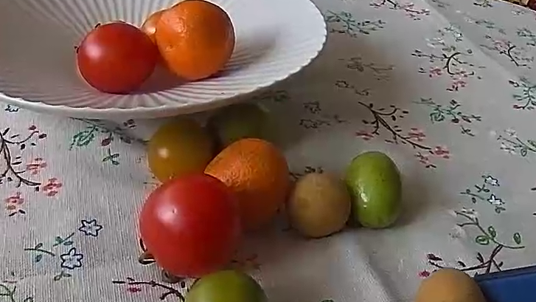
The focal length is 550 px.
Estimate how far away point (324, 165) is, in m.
0.260
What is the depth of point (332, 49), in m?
0.363
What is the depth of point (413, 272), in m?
0.217
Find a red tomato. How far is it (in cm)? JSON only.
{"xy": [190, 227], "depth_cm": 18.2}
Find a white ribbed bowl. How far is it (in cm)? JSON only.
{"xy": [10, 40], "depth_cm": 26.7}
